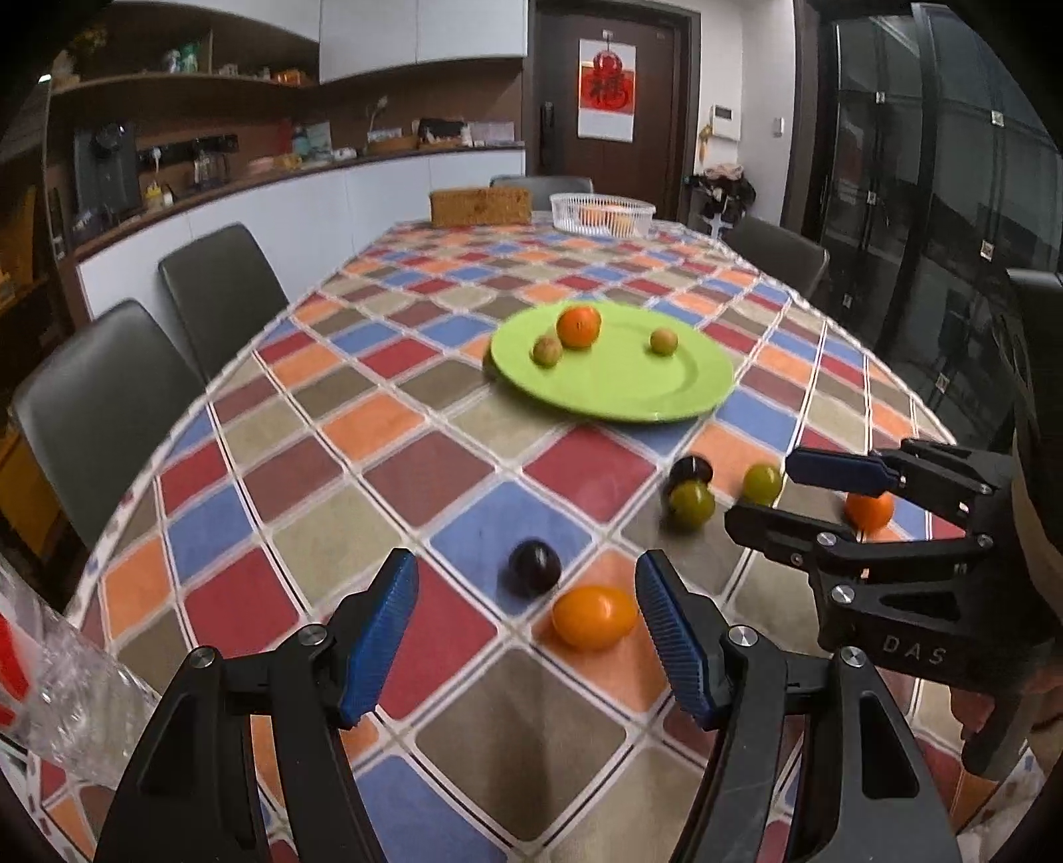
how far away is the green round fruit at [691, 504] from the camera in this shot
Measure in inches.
Depth: 8.4 inches.

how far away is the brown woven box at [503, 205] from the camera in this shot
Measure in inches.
Depth: 34.8 inches.

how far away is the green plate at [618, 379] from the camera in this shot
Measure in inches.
Depth: 13.5 inches.

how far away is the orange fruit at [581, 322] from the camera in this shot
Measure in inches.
Depth: 14.2 inches.

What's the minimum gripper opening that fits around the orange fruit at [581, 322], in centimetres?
About 4.1 centimetres.

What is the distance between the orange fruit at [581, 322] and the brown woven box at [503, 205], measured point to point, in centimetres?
About 72.7 centimetres apart.

